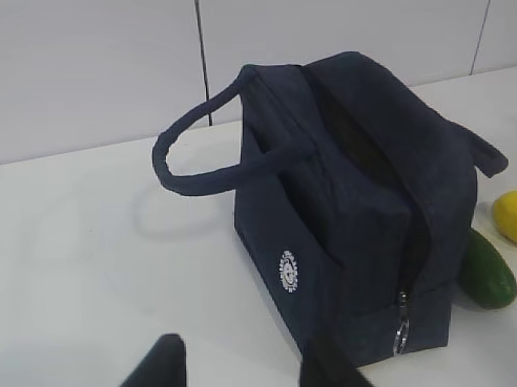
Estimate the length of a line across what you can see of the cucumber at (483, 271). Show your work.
Actual size: about 4.5 cm
Opposite edges: (462, 289), (502, 257)
Size in pixels = sqrt((502 - 462)^2 + (289 - 257)^2) = 51 px
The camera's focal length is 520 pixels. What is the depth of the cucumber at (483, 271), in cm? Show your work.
Distance from the camera = focal length * actual size / size in pixels = 520 * 4.5 / 51 = 45.9 cm
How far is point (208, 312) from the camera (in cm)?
48.9
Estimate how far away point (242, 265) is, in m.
0.529
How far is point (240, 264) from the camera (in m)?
0.530
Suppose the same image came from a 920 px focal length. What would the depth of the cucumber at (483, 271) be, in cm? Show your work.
Distance from the camera = focal length * actual size / size in pixels = 920 * 4.5 / 51 = 81.2 cm
